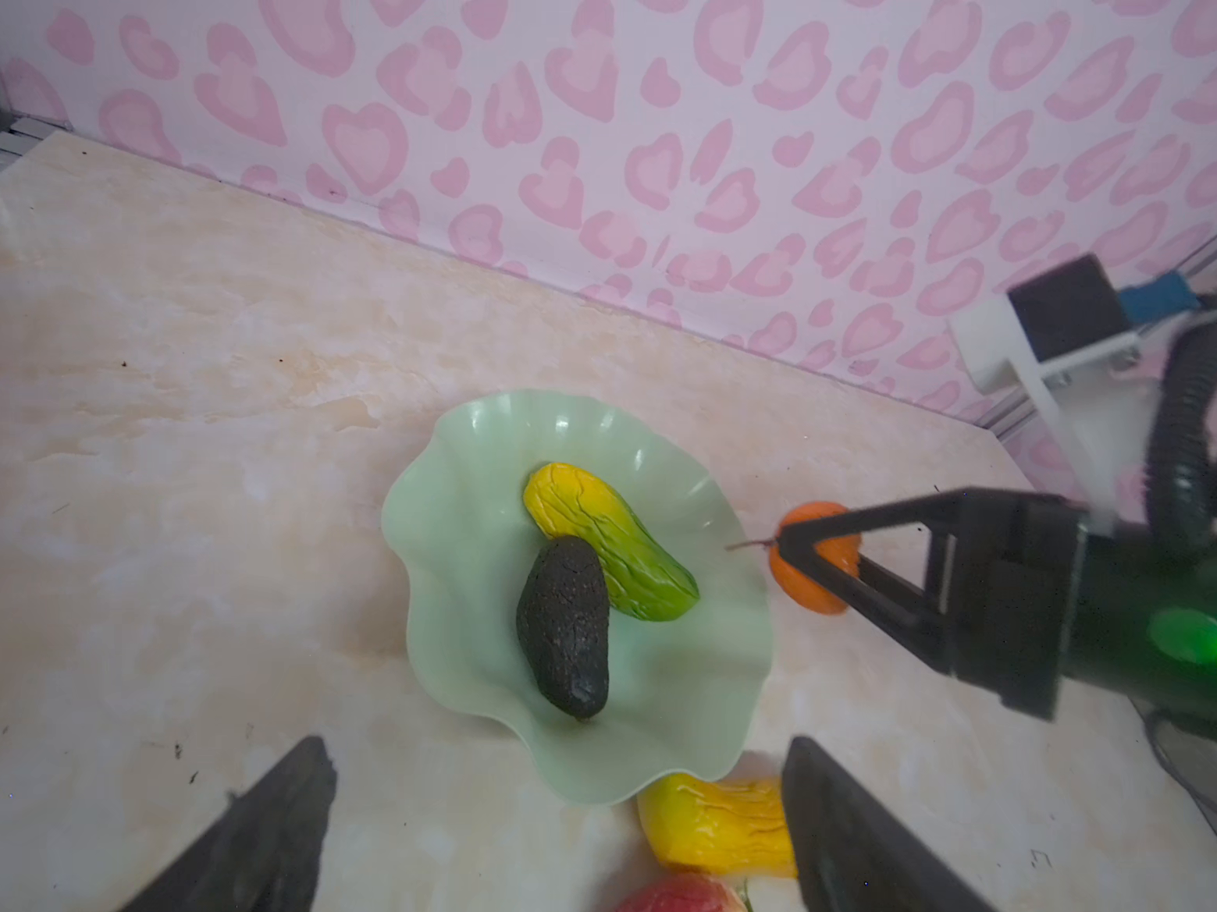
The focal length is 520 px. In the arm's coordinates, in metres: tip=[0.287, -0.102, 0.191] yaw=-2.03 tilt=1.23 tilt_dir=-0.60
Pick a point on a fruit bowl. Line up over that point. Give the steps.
Fruit bowl: pixel (688, 668)
Where the gripper would land: (389, 891)
Error right in the image ~ 0.144 m
Error up in the image ~ 0.096 m
Image right, in the arm's axes = (cos(yaw), sin(yaw)) = (cos(-2.03), sin(-2.03)) = (-0.443, -0.896)
Image up, in the arm's axes = (-sin(yaw), cos(yaw)) = (0.896, -0.443)
Move = error right * image right + error up * image up = 0.144 * (-0.443, -0.896) + 0.096 * (0.896, -0.443) = (0.022, -0.172) m
Target = tip + move = (0.287, -0.102) + (0.022, -0.172) = (0.309, -0.274) m
Length of the move = sqrt(0.022**2 + (-0.172)**2) = 0.173 m
Lined up before the move (within 0.02 m)? 0.173 >= 0.02, so no
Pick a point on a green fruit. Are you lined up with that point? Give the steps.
Green fruit: pixel (574, 505)
Where the gripper would land: (389, 891)
Error right in the image ~ 0.069 m
Error up in the image ~ 0.175 m
Image right, in the arm's axes = (cos(yaw), sin(yaw)) = (cos(-2.03), sin(-2.03)) = (-0.443, -0.896)
Image up, in the arm's axes = (-sin(yaw), cos(yaw)) = (0.896, -0.443)
Move = error right * image right + error up * image up = 0.069 * (-0.443, -0.896) + 0.175 * (0.896, -0.443) = (0.126, -0.139) m
Target = tip + move = (0.287, -0.102) + (0.126, -0.139) = (0.413, -0.241) m
Length of the move = sqrt(0.126**2 + (-0.139)**2) = 0.188 m
Lined up (within 0.02 m)? 0.188 >= 0.02, so no
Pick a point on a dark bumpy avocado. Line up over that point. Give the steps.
Dark bumpy avocado: pixel (564, 599)
Where the gripper would land: (389, 891)
Error right in the image ~ 0.060 m
Error up in the image ~ 0.111 m
Image right, in the arm's axes = (cos(yaw), sin(yaw)) = (cos(-2.03), sin(-2.03)) = (-0.443, -0.896)
Image up, in the arm's axes = (-sin(yaw), cos(yaw)) = (0.896, -0.443)
Move = error right * image right + error up * image up = 0.060 * (-0.443, -0.896) + 0.111 * (0.896, -0.443) = (0.073, -0.103) m
Target = tip + move = (0.287, -0.102) + (0.073, -0.103) = (0.360, -0.205) m
Length of the move = sqrt(0.073**2 + (-0.103)**2) = 0.126 m
Lined up before the move (within 0.02 m)? 0.126 >= 0.02, so no
